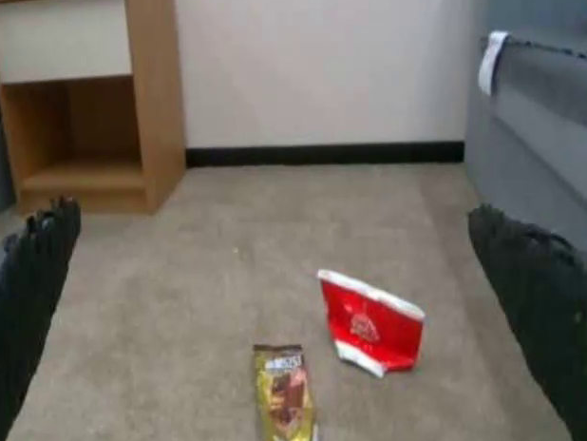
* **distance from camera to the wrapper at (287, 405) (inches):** 25.3
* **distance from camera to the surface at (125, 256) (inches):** 39.7
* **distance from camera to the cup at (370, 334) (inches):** 28.2
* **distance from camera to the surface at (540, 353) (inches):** 4.0
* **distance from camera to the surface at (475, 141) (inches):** 48.8
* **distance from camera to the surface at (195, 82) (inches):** 55.6
